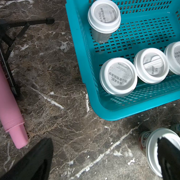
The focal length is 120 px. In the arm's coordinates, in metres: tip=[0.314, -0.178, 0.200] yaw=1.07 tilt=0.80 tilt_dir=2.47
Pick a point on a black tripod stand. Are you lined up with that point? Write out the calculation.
Black tripod stand: at (3, 34)
Where the gripper would land, going straight down: (90, 126)
Error right in the picture ≈ -0.171 m
Error up in the picture ≈ 0.157 m
Picture right, in the arm's axes = (cos(yaw), sin(yaw)) = (cos(1.07), sin(1.07)) = (0.480, 0.877)
Picture up, in the arm's axes = (-sin(yaw), cos(yaw)) = (-0.877, 0.480)
Move = error right × picture right + error up × picture up = -0.171 × (0.480, 0.877) + 0.157 × (-0.877, 0.480) = (-0.220, -0.075) m
Goal = tip + move = (0.314, -0.178) + (-0.220, -0.075) = (0.094, -0.253) m
Length of the move = √((-0.220)² + (-0.075)²) = 0.232 m
Lined up (within 0.02 m)? 0.232 ≥ 0.02, so no
